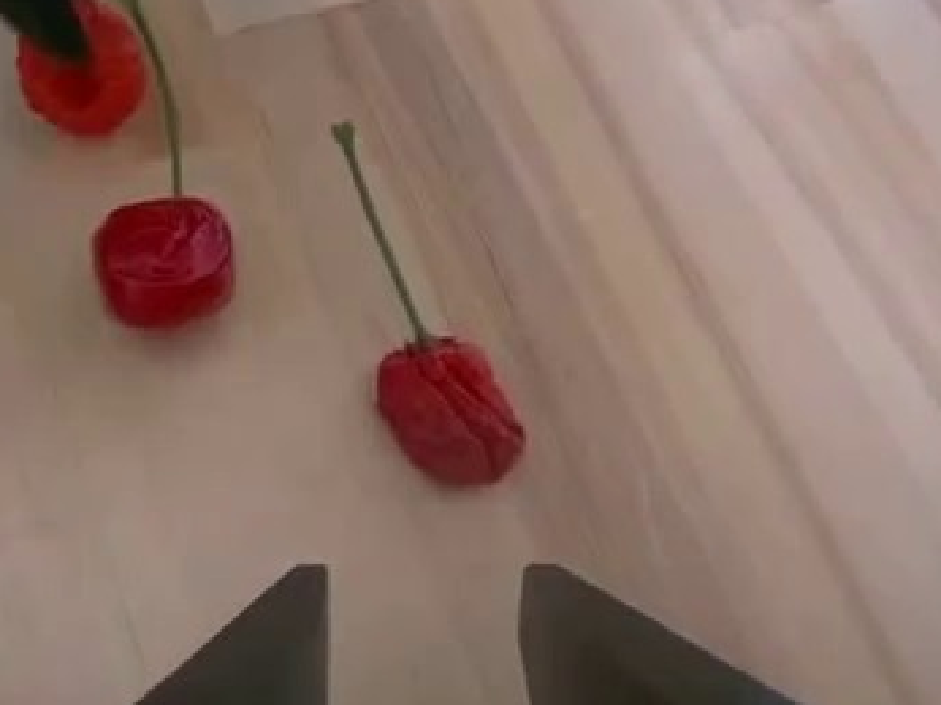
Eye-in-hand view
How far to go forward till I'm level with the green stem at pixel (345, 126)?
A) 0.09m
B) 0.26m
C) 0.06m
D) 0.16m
A
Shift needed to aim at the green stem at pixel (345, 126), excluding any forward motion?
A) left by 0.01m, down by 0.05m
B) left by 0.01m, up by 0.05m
B
